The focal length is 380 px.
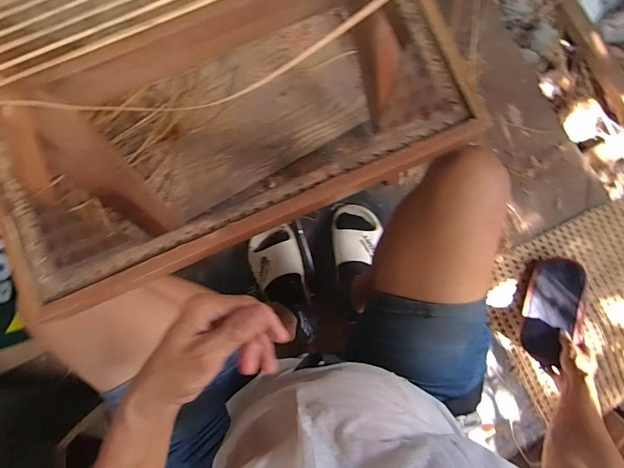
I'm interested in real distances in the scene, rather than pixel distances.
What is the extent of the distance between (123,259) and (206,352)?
0.145 m

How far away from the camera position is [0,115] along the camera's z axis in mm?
408

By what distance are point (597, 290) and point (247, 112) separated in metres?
0.885

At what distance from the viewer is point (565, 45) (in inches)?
38.58

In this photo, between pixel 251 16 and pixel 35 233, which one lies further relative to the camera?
pixel 251 16

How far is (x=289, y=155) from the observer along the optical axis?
827 millimetres

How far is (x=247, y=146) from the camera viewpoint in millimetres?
848

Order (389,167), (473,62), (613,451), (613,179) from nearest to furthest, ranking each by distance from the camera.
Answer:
(389,167), (613,451), (473,62), (613,179)

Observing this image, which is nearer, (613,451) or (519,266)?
(613,451)

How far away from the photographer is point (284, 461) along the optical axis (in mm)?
325

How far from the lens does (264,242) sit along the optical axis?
32.14 inches

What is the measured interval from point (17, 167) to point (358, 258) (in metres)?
0.550

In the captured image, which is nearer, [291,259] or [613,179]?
[291,259]

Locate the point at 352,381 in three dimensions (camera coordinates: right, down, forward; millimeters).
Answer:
(45, 163, 416)

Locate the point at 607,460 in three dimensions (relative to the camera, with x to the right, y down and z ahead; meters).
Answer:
(0.352, 0.270, 0.422)

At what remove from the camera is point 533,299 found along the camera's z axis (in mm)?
775

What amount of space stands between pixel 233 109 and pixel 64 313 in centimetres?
58.9

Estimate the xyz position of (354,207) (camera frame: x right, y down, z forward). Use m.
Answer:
(0.094, -0.057, 0.815)

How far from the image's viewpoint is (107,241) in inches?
15.51

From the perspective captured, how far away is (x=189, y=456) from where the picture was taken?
1.608ft

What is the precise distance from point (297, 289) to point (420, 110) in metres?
0.490

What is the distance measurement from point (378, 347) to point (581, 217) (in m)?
0.640

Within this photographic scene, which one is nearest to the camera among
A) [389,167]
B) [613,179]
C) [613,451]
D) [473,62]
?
[389,167]
